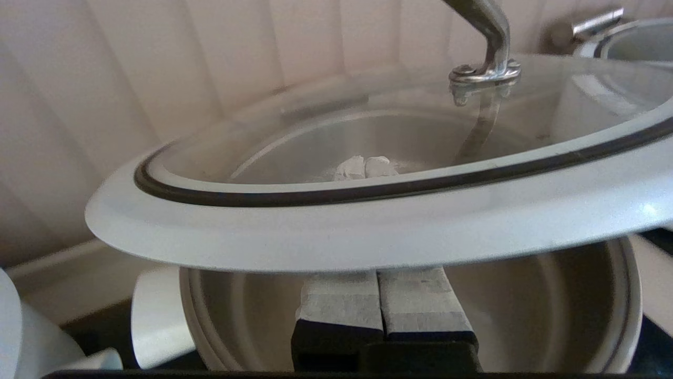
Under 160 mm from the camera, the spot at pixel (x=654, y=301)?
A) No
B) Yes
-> A)
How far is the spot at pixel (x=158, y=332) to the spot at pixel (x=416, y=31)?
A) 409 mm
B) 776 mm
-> A)
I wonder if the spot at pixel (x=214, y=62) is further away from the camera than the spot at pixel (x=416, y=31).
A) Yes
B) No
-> B)
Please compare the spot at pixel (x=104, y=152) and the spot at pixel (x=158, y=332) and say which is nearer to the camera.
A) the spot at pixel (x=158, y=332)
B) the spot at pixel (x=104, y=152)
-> A)
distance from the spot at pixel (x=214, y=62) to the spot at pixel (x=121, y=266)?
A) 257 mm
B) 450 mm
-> A)
